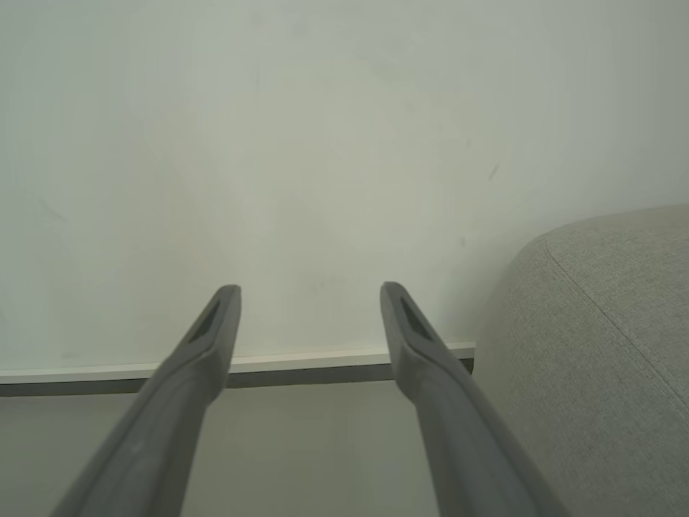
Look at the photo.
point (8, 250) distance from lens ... 48cm
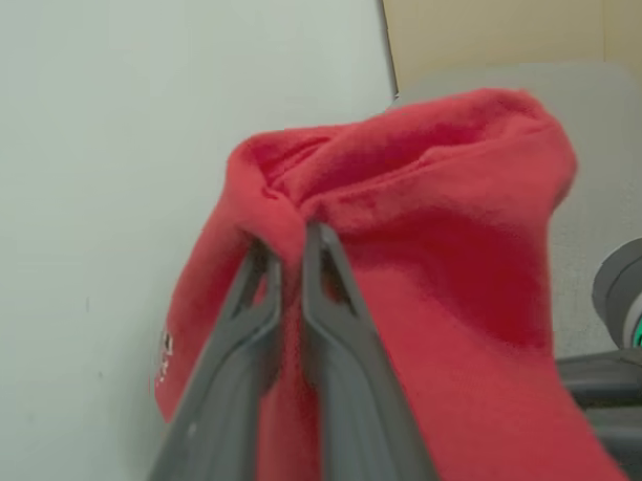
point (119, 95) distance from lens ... 68cm
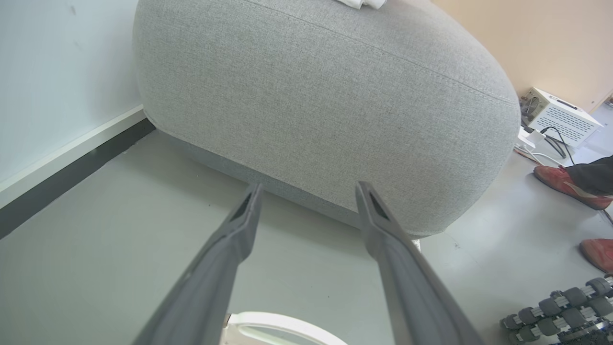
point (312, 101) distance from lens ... 28cm
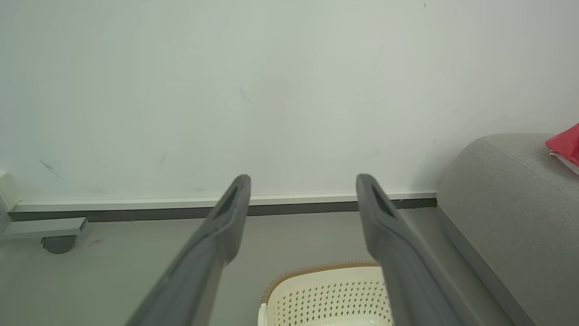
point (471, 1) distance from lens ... 59cm
